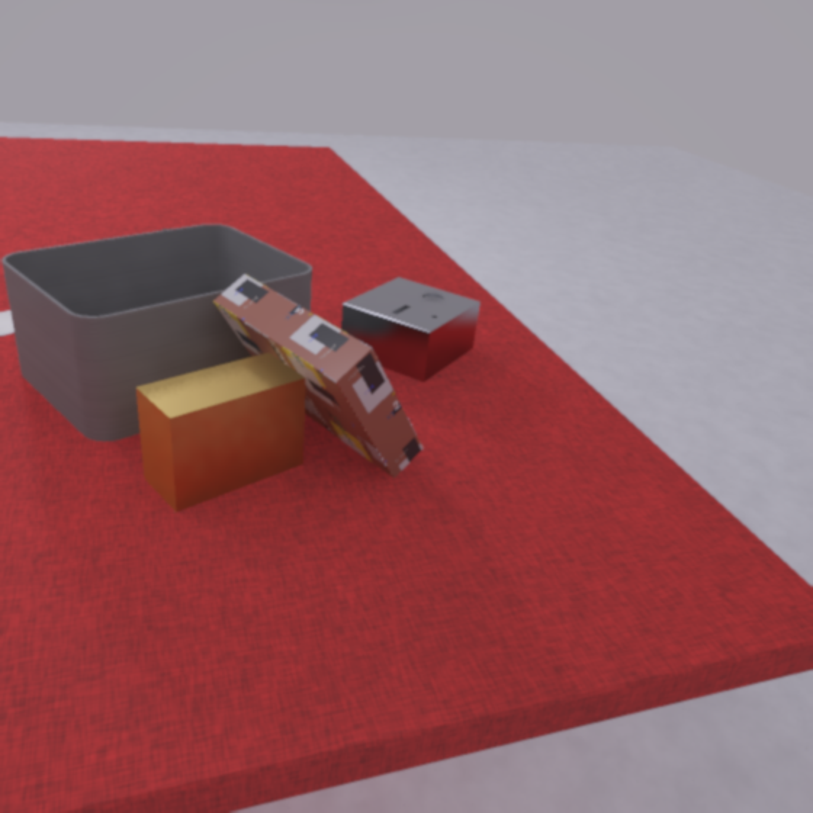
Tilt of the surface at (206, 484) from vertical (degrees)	0 degrees
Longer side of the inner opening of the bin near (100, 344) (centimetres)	21.6 cm
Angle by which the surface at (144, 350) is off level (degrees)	90 degrees
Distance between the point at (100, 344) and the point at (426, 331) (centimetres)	29.3 cm
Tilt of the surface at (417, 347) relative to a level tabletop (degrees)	90 degrees
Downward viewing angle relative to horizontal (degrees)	29 degrees
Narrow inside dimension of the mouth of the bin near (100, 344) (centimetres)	16.1 cm
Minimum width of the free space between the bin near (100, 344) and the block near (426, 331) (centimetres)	5.2 cm
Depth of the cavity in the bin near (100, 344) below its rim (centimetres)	10.4 cm
